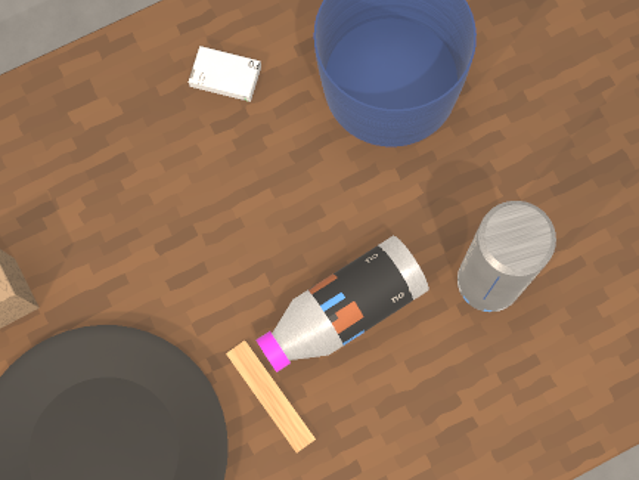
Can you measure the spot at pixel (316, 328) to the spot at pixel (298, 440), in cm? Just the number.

9.6

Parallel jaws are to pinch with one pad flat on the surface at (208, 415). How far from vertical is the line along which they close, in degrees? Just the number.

19

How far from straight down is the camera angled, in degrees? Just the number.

16

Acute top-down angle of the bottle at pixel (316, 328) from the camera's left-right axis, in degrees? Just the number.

33

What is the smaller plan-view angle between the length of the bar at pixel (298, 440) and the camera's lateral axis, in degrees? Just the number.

54

